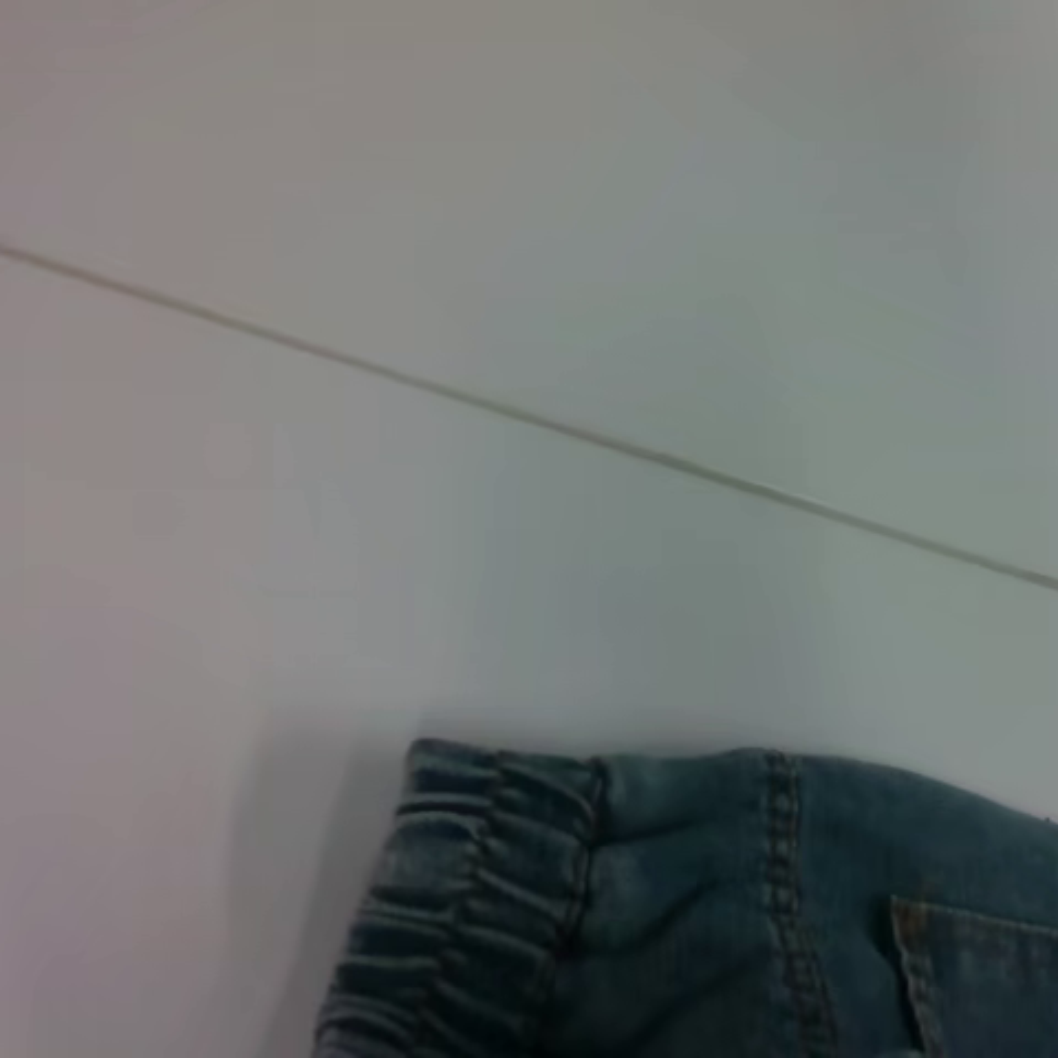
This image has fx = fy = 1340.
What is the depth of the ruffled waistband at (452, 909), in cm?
27.5
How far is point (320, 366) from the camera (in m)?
0.33
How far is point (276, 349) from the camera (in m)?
0.32
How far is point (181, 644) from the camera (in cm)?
27.1
